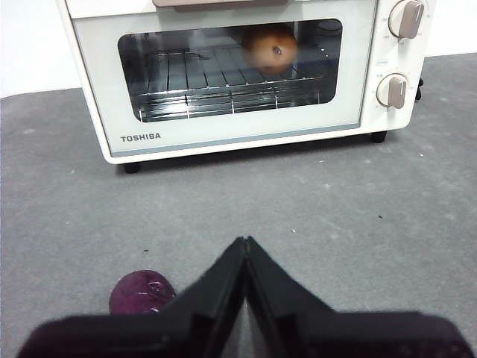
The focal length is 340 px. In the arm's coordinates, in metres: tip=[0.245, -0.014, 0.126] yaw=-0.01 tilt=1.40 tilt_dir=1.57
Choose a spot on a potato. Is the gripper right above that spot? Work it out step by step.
Potato: pixel (270, 48)
Where the gripper would land: below the picture
Error right in the picture: about 0.026 m
Error up in the picture: about 0.274 m
Picture right, in the arm's axes = (cos(yaw), sin(yaw)) = (cos(-0.01), sin(-0.01)) = (1.000, -0.010)
Picture up, in the arm's axes = (-sin(yaw), cos(yaw)) = (0.010, 1.000)
Move = error right * picture right + error up * picture up = 0.026 * (1.000, -0.010) + 0.274 * (0.010, 1.000) = (0.029, 0.274) m
Target = tip + move = (0.245, -0.014) + (0.029, 0.274) = (0.274, 0.260) m
Distance to move = sqrt(0.029^2 + 0.274^2) = 0.276 m
Lined up (within 0.02 m)? 0.276 >= 0.02, so no
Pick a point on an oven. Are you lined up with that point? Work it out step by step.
Oven: pixel (246, 126)
Where the gripper would land: below the picture
Error right in the picture: about -0.001 m
Error up in the picture: about 0.274 m
Picture right, in the arm's axes = (cos(yaw), sin(yaw)) = (cos(-0.01), sin(-0.01)) = (1.000, -0.010)
Picture up, in the arm's axes = (-sin(yaw), cos(yaw)) = (0.010, 1.000)
Move = error right * picture right + error up * picture up = -0.001 * (1.000, -0.010) + 0.274 * (0.010, 1.000) = (0.002, 0.274) m
Target = tip + move = (0.245, -0.014) + (0.002, 0.274) = (0.247, 0.260) m
Distance to move = sqrt(0.002^2 + 0.274^2) = 0.274 m
Lined up (within 0.02 m)? 0.274 >= 0.02, so no
